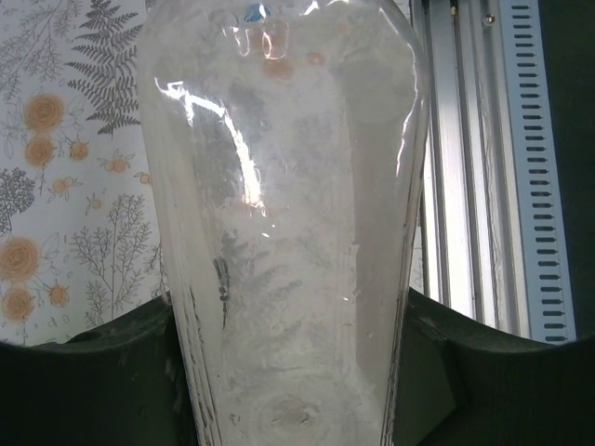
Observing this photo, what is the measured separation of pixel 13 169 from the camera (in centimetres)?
35.3

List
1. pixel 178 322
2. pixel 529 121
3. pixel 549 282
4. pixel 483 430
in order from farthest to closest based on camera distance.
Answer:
pixel 529 121
pixel 549 282
pixel 178 322
pixel 483 430

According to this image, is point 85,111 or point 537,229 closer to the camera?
point 537,229

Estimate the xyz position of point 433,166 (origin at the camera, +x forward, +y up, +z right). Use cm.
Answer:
(34.8, 5.5, 13.4)

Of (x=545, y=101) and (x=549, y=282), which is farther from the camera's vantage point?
(x=545, y=101)

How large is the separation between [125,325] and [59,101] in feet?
1.221

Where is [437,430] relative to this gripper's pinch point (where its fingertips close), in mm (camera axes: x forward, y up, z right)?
(-76, -23, 28)

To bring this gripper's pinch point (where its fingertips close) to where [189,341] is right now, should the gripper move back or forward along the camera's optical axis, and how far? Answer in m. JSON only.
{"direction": "back", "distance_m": 0.048}

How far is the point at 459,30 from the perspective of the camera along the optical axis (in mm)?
372

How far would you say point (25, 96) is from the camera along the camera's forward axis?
365mm

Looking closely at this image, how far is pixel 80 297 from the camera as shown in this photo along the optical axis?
33.2cm

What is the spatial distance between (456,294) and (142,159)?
322 millimetres

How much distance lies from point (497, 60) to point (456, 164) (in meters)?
0.120

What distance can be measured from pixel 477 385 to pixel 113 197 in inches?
14.11

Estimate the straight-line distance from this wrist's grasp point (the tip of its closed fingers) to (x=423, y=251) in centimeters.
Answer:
22.0

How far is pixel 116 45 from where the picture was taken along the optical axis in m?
0.373

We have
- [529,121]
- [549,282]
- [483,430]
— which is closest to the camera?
[483,430]

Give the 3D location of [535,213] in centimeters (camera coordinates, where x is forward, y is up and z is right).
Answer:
(34.0, 1.0, 22.7)

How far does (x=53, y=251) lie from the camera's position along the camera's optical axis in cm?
34.0

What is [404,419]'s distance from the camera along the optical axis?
9.4cm

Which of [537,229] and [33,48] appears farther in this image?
[33,48]

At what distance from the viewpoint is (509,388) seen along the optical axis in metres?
0.050

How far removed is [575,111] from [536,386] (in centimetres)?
41.7

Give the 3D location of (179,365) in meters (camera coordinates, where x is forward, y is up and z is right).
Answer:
(0.095, -0.037, -0.030)

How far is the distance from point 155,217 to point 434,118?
286mm

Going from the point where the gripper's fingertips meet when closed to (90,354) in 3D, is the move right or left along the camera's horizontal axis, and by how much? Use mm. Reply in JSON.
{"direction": "left", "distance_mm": 33}

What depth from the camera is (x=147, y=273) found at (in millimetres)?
335
